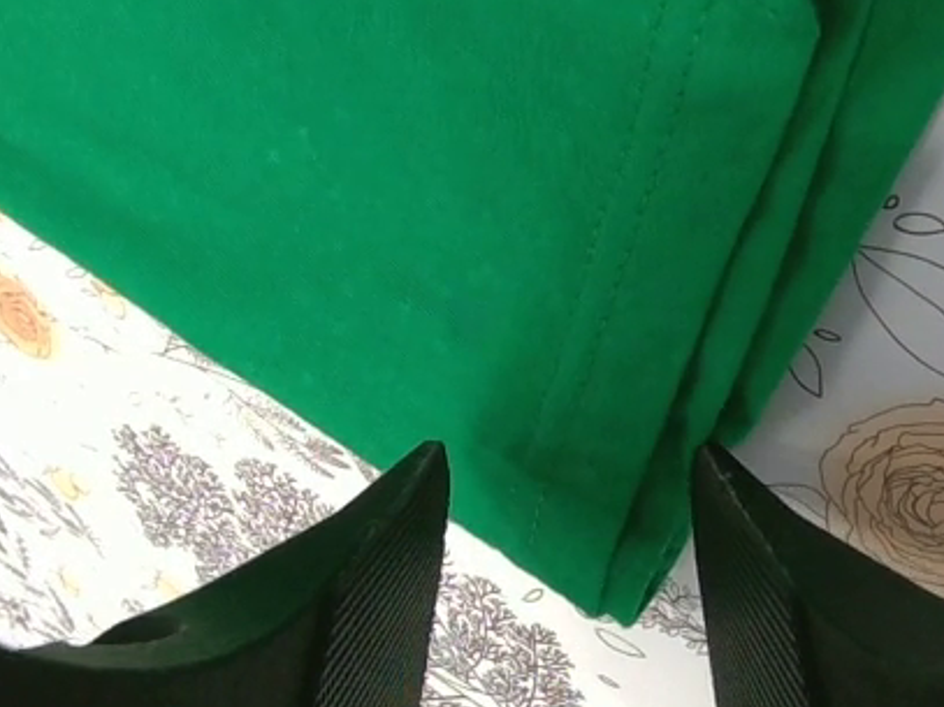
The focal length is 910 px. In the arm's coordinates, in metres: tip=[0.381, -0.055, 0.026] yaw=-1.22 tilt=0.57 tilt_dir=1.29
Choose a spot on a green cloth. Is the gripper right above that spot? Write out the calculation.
Green cloth: pixel (490, 107)
Spot straight below the gripper: (570, 457)
Gap right in the image ≈ -0.016 m
Gap up in the image ≈ 0.055 m
Image right, in the arm's axes = (cos(yaw), sin(yaw)) = (cos(-1.22), sin(-1.22)) = (0.344, -0.939)
Image up, in the arm's axes = (-sin(yaw), cos(yaw)) = (0.939, 0.344)
Move = gap right × image right + gap up × image up = -0.016 × (0.344, -0.939) + 0.055 × (0.939, 0.344) = (0.046, 0.034) m
Goal = tip + move = (0.381, -0.055) + (0.046, 0.034) = (0.427, -0.021) m
Length of the move = √(0.046² + 0.034²) = 0.057 m
Lined up (within 0.02 m)? 0.057 ≥ 0.02, so no
